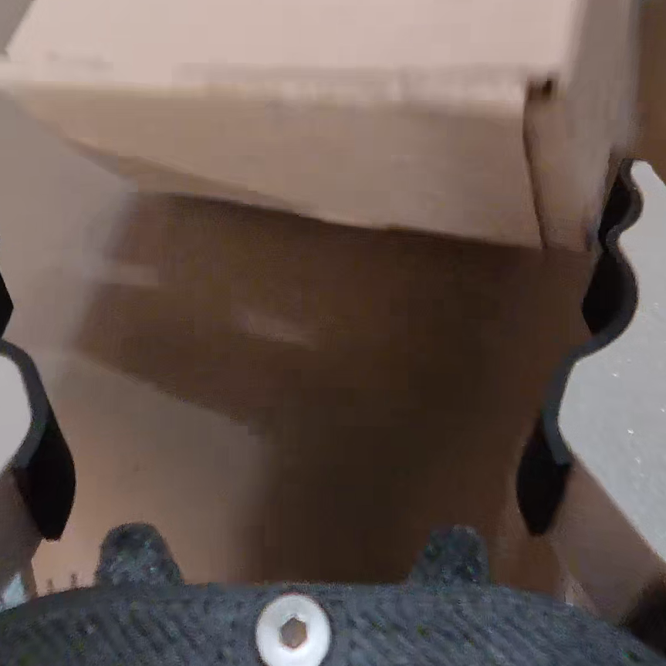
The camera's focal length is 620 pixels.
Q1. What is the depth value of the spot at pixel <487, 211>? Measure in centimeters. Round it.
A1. 11 centimeters

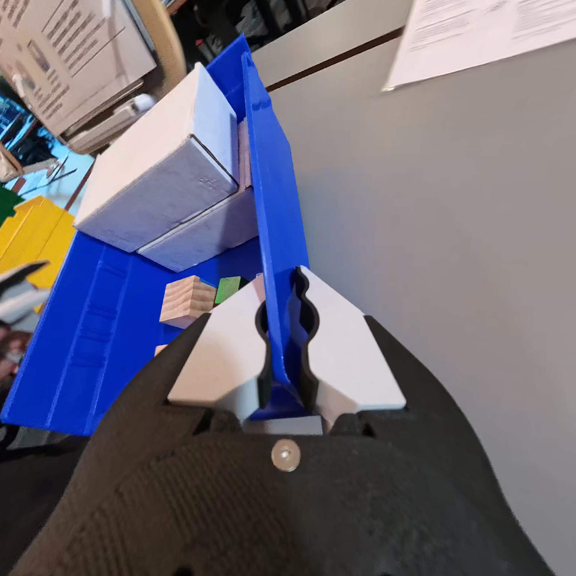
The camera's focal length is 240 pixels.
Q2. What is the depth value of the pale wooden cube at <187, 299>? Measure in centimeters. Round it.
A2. 21 centimeters

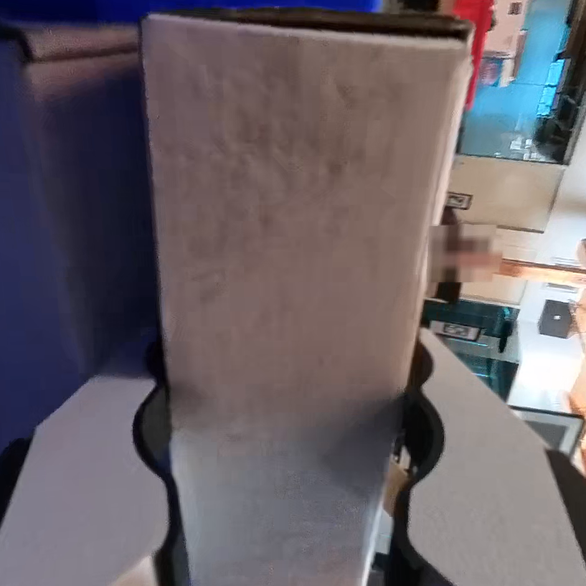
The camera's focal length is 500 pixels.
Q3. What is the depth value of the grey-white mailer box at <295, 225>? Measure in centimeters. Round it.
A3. 10 centimeters

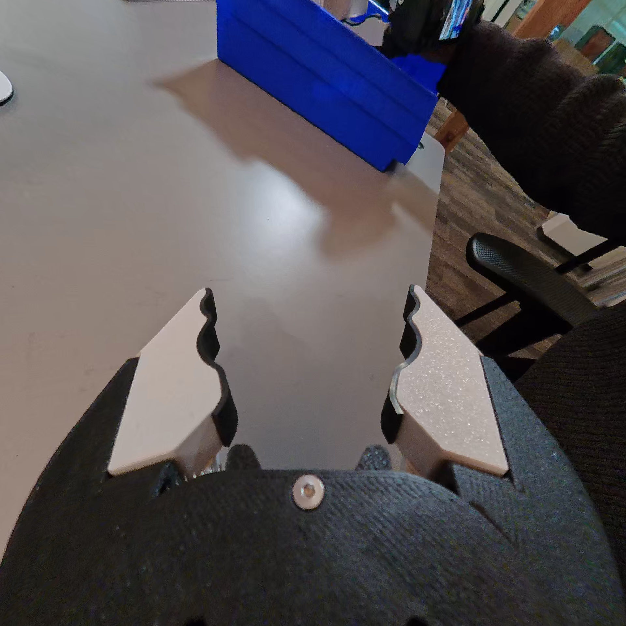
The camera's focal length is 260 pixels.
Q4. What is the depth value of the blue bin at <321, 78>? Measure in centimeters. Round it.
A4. 31 centimeters

